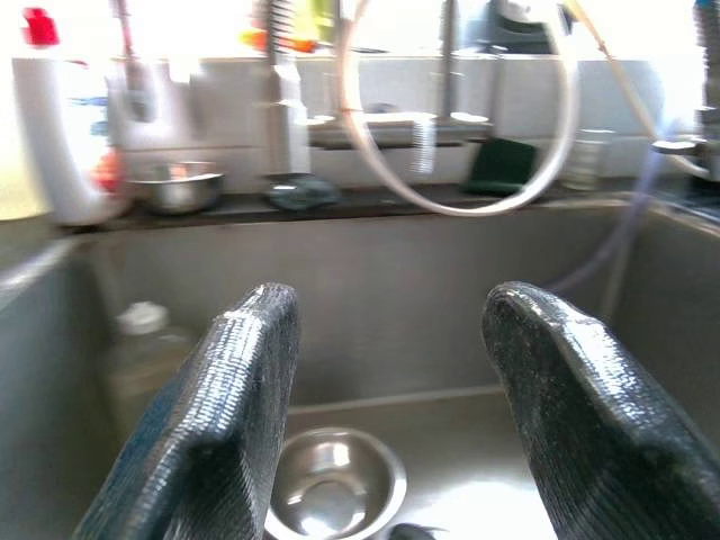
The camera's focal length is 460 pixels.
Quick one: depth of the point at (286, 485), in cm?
About 40cm.
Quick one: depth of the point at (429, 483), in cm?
About 41cm.
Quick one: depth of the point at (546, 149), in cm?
About 47cm.
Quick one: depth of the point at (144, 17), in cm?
About 39cm.
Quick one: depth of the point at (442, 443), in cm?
About 45cm.
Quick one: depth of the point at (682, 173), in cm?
About 45cm.
